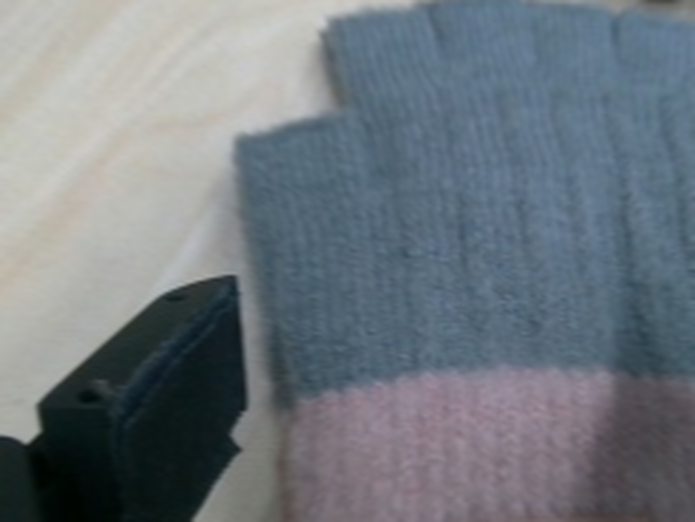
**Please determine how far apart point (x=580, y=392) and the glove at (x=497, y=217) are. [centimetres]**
4.3 cm.

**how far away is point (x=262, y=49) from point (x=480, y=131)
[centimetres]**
6.5 cm.

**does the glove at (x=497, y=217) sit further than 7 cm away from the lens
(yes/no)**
Yes.

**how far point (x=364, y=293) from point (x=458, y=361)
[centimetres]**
2.5 cm.

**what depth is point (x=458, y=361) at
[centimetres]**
13.1 cm.

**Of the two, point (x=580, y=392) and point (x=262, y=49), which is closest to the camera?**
Point (x=580, y=392).

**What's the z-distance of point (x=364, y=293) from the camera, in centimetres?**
13.7 cm.

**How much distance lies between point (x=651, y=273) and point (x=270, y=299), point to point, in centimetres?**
8.7 cm.

